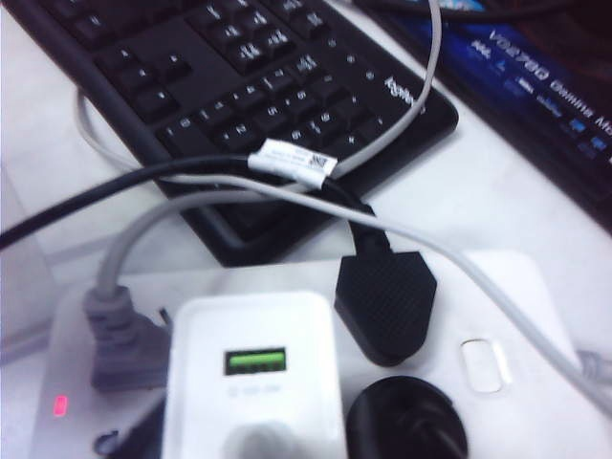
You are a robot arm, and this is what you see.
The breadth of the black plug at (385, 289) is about 0.031 meters.
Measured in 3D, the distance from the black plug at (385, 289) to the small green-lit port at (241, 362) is 0.074 meters.
